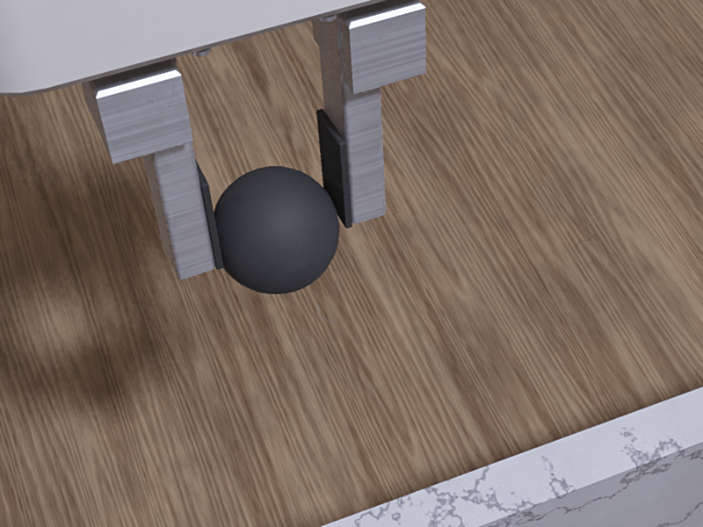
Operator: how far the spot at pixel 249,329 from the ball near 276,229
Tell me briefly.
Robot: Straight line: 328 millimetres.
Operator: Give me the range from the camera to the ball near 276,229. Answer in a sentence.
Robot: It's about 346 millimetres away.
Operator: Let me know the depth of the spot at pixel 190,39. Answer in a sentence.
Robot: Its depth is about 285 millimetres.
Operator: I need to know which is nearer the camera, the spot at pixel 75,480 or the spot at pixel 161,88. Answer in a sentence.
Robot: The spot at pixel 161,88 is closer.
Operator: Give the depth of the spot at pixel 277,252 relative to the camera. Tell me briefly.
Robot: Maybe 347 millimetres.
